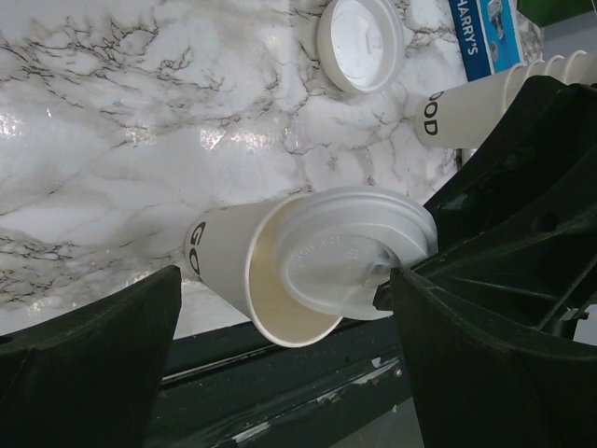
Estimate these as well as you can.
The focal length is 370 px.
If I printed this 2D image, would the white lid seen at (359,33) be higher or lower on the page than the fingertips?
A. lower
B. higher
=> B. higher
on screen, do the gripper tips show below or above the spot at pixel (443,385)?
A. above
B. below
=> A. above
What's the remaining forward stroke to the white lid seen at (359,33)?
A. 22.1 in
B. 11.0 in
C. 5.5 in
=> B. 11.0 in
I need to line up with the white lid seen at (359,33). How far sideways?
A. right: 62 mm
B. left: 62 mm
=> A. right: 62 mm
